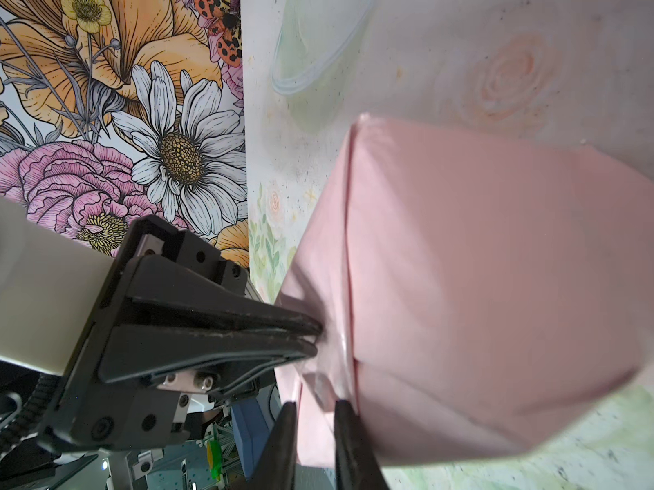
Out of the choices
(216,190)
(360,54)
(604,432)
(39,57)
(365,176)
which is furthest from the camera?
(216,190)

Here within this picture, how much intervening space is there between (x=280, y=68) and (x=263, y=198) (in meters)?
0.21

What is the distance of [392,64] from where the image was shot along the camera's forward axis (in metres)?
0.23

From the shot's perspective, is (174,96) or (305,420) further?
(174,96)

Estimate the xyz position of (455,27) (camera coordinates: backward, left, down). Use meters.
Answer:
(-0.186, -0.081, -0.129)

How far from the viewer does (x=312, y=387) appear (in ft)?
0.36

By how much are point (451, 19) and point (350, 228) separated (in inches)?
7.40

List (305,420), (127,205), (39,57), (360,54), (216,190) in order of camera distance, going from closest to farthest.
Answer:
(305,420) < (360,54) < (39,57) < (127,205) < (216,190)

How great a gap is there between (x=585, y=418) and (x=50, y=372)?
0.25 metres

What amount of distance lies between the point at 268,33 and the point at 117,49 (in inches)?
11.87

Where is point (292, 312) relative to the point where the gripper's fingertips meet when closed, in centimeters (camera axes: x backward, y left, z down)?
(-1.1, 0.8, -3.1)

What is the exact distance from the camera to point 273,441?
7.0 centimetres

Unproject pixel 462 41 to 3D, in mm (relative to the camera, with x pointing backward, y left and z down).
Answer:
(-183, -84, -119)

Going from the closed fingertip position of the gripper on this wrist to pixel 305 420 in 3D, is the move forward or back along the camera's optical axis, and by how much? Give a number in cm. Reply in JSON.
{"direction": "forward", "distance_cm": 2.5}

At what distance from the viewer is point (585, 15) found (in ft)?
0.44

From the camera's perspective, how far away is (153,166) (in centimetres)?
58.4

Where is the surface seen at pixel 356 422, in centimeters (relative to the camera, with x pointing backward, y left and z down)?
(-7.8, -0.8, 4.9)

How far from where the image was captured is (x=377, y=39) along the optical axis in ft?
0.80

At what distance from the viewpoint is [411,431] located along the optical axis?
6.9 cm

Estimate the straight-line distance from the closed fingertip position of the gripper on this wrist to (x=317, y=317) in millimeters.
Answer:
32

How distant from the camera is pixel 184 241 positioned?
151mm

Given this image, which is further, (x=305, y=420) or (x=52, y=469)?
(x=52, y=469)

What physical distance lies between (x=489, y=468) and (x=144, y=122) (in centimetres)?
71.6

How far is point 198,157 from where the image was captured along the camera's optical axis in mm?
623

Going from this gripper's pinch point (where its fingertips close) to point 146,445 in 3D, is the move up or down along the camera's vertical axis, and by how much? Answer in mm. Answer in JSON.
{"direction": "down", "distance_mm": 30}

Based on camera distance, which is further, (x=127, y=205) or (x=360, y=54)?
(x=127, y=205)

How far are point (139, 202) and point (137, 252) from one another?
0.56m
